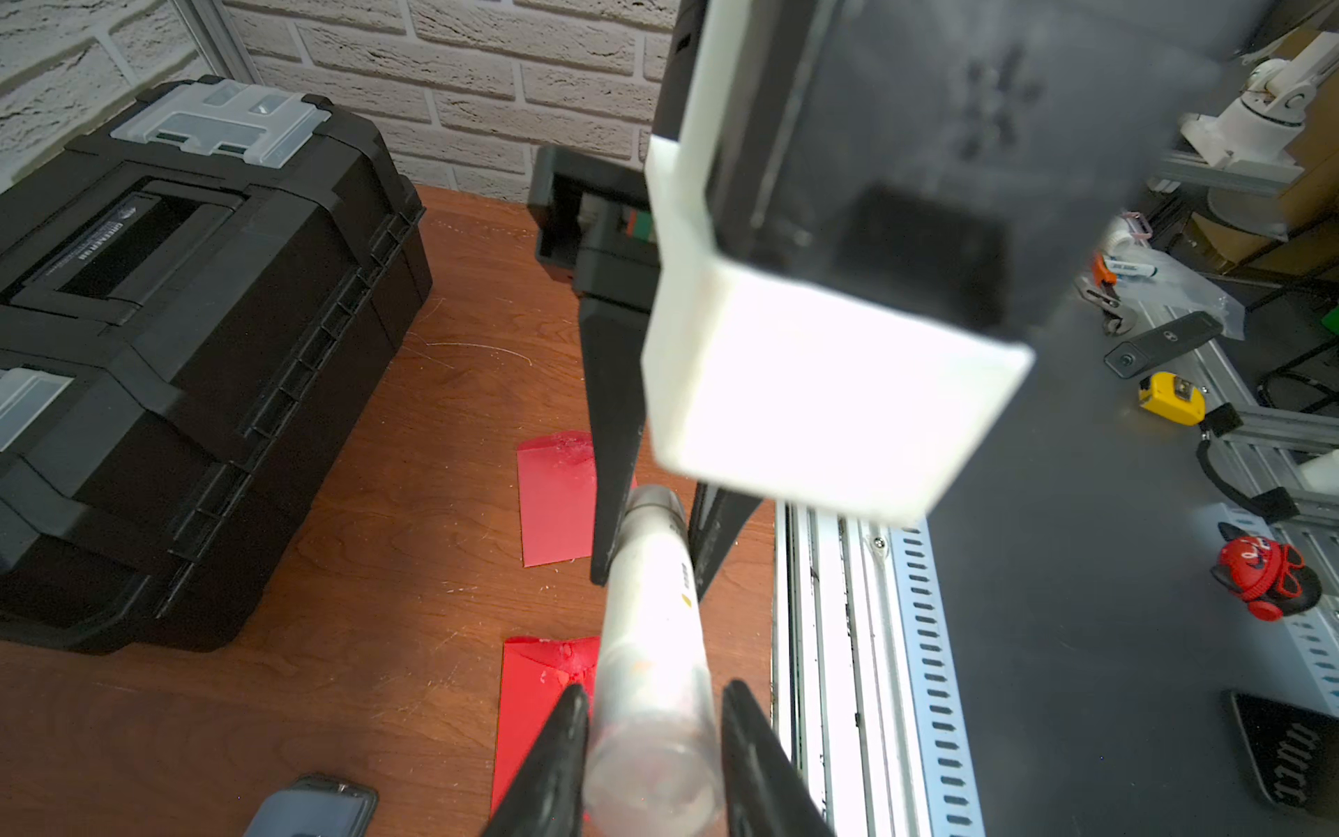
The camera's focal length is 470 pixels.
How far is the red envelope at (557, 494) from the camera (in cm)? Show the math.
Actual span ≈ 11.7 cm
Edges: (554, 435), (562, 561)
Span in pixels = √((562 - 554)² + (561 - 435)²) = 126 px
Distance = focal length × actual span / span in pixels = 470 × 11.7 / 126 = 43.6 cm
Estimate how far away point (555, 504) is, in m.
0.43
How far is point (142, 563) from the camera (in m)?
0.26
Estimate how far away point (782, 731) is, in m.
0.37
